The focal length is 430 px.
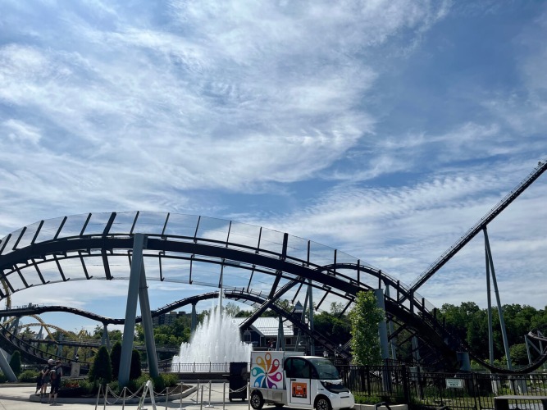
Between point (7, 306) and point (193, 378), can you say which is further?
point (7, 306)

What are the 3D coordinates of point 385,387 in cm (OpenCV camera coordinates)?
(485, 788, 1869)

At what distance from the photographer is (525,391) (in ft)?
86.1

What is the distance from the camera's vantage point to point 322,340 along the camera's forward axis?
40719 mm

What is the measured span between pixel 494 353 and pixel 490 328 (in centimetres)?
5399

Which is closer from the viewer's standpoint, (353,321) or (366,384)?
(366,384)

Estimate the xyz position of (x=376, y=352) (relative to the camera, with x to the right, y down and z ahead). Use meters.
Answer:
(5.73, 8.16, 23.98)

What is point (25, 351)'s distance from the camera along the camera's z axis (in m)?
46.8

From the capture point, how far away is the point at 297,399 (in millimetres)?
16484

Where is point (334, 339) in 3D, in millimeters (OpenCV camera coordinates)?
(5985, 13303, 42656)

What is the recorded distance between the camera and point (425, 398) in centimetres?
1894

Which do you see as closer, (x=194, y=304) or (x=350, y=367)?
(x=350, y=367)

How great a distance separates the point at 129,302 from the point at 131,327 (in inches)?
56.5

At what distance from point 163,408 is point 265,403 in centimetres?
424

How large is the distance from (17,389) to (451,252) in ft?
122

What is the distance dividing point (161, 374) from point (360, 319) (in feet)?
44.4

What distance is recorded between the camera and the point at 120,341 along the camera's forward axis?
27.7 meters

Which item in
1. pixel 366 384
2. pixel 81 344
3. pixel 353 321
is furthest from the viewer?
pixel 81 344

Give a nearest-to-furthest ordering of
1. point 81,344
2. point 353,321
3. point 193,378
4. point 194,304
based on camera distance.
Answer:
point 353,321, point 193,378, point 194,304, point 81,344

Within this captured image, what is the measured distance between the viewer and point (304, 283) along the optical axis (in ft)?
101

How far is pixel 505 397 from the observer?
459 inches

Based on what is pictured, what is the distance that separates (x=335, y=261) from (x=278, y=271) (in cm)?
425

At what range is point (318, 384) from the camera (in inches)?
622
